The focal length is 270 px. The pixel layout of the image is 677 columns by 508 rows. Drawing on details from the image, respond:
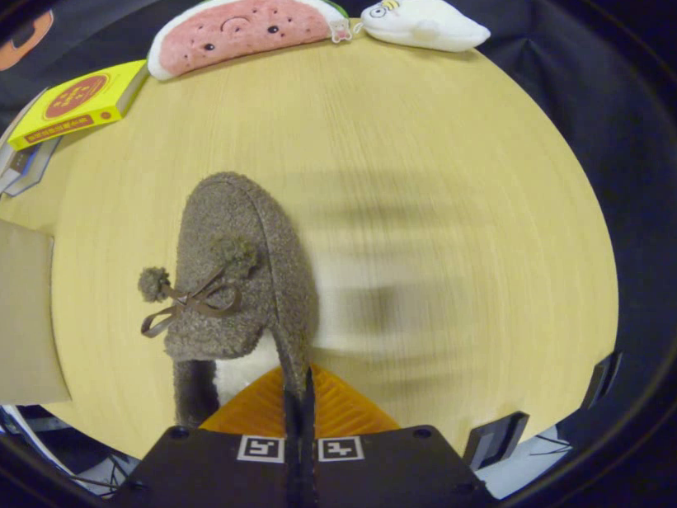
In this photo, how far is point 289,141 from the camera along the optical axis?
0.737 feet

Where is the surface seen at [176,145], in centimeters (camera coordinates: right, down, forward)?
(-17.2, -13.6, 22.5)

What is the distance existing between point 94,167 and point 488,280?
0.47 meters

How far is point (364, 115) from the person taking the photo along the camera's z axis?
9.18 inches

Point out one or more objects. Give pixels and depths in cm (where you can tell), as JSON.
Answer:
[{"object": "fuzzy brown slipper", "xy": [243, 270]}, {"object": "cardboard storage box", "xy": [4, 312]}, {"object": "round wooden table", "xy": [432, 154], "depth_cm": 22.1}]

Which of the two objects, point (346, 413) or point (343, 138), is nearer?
point (346, 413)

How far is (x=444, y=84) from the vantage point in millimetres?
248

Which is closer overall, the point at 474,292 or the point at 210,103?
the point at 474,292

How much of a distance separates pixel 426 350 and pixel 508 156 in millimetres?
237

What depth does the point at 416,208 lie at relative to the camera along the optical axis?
20.7 cm

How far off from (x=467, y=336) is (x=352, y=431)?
0.458 ft

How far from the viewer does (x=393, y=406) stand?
161 millimetres

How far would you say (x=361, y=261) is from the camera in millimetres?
193

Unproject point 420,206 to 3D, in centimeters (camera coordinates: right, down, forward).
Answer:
(6.8, -4.4, 20.7)

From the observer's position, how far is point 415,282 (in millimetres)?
191

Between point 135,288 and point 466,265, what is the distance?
27.8 centimetres

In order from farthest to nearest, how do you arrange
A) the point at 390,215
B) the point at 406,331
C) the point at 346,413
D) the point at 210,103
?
the point at 210,103 > the point at 390,215 > the point at 406,331 > the point at 346,413

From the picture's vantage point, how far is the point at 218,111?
0.787 feet
